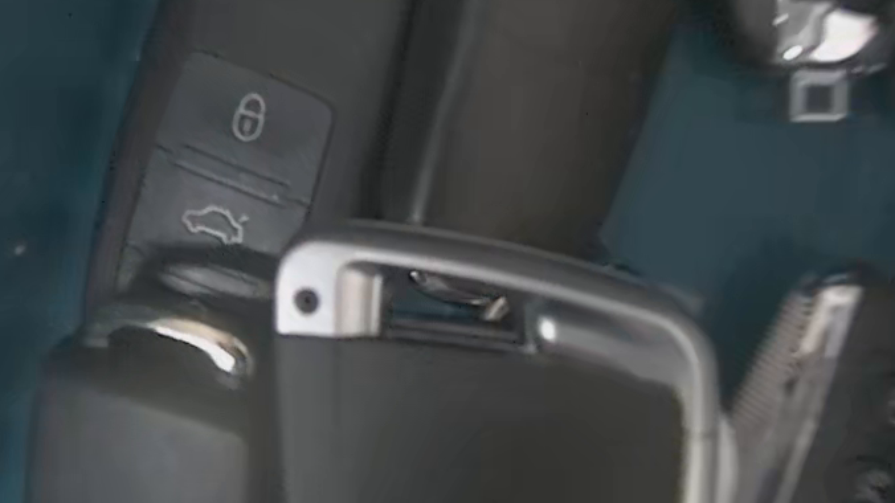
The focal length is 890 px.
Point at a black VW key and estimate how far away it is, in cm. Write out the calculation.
Pixel: (272, 57)
Endpoints: (134, 91), (376, 149)
Size in the image = √((376 - 134)² + (149 - 91)²) = 249 px
True size ≈ 3.3 cm
Depth = focal length · true size / size in the image = 890 · 3.3 / 249 = 11.8 cm
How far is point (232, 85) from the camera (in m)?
0.119
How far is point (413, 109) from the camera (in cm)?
11.8
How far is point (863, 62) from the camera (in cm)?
12.3
